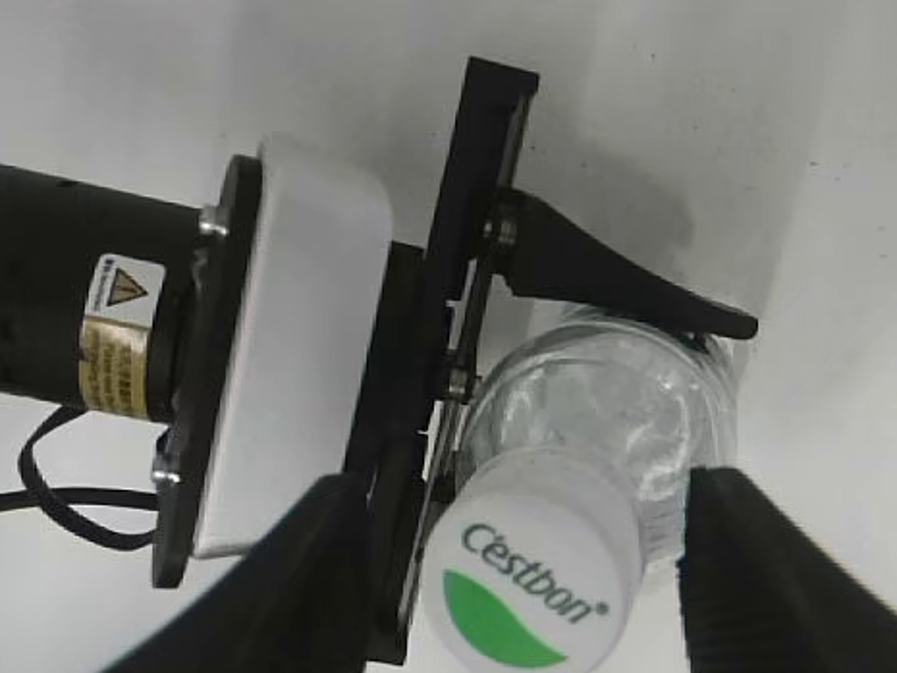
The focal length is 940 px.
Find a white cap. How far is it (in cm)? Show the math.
Pixel: (531, 562)
Edges: (440, 521), (627, 614)
Apparent span = sqrt((627 - 440)**2 + (614 - 521)**2) = 209 px
Actual span ~ 2.9 cm
Depth = focal length * actual span / apparent span = 940 * 2.9 / 209 = 13.0 cm
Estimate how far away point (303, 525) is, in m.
0.100
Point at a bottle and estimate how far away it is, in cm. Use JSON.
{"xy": [587, 427], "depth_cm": 19.7}
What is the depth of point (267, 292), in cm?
15.3
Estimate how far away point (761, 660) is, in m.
0.089
